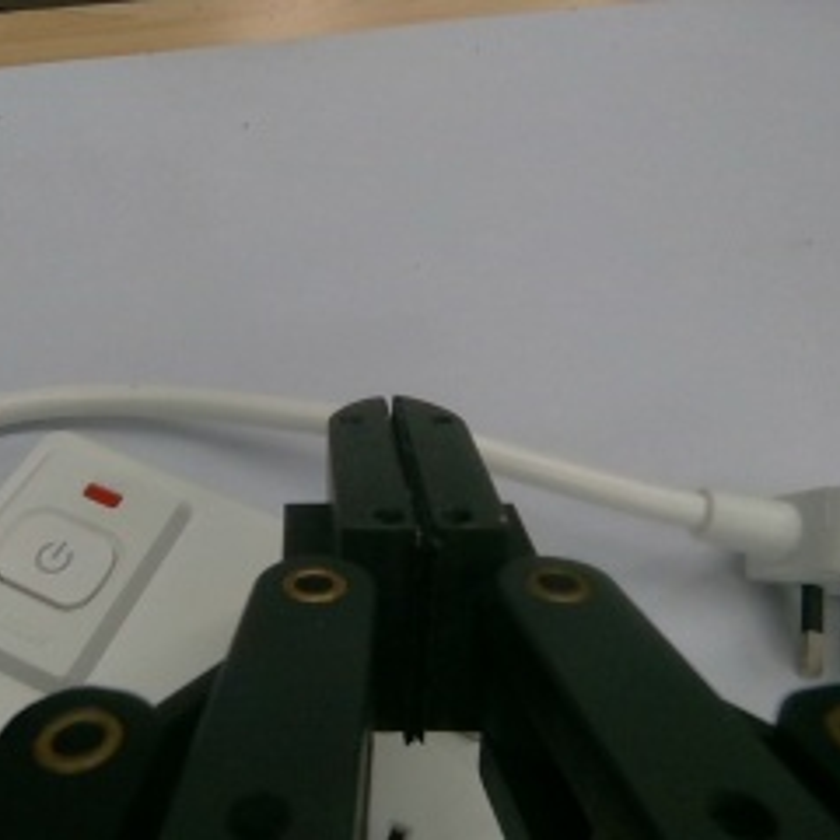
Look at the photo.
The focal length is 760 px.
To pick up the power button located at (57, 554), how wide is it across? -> 1.9 cm
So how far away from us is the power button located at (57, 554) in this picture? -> 12.3 cm
